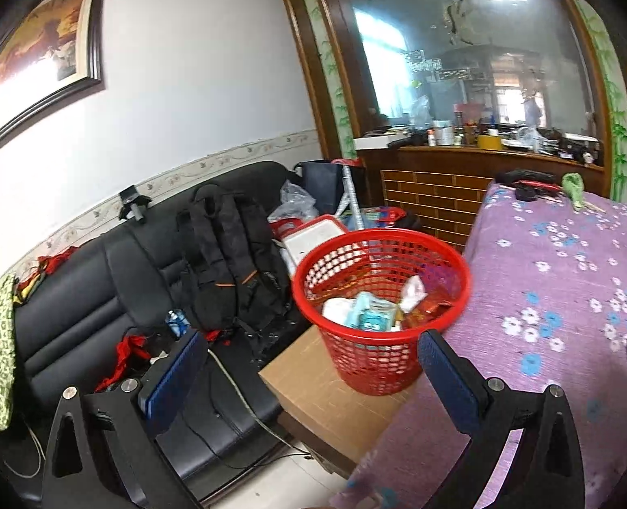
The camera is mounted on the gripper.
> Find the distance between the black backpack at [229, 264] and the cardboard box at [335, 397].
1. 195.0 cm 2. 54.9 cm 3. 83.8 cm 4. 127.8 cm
2. 54.9 cm
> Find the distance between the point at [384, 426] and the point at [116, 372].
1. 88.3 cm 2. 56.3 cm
1. 88.3 cm
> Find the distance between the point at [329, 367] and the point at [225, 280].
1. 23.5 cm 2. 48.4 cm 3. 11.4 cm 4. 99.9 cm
2. 48.4 cm
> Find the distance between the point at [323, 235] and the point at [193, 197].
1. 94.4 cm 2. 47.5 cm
2. 47.5 cm
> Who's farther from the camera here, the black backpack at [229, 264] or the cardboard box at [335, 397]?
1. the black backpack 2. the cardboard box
1. the black backpack
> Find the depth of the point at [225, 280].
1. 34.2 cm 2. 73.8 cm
2. 73.8 cm
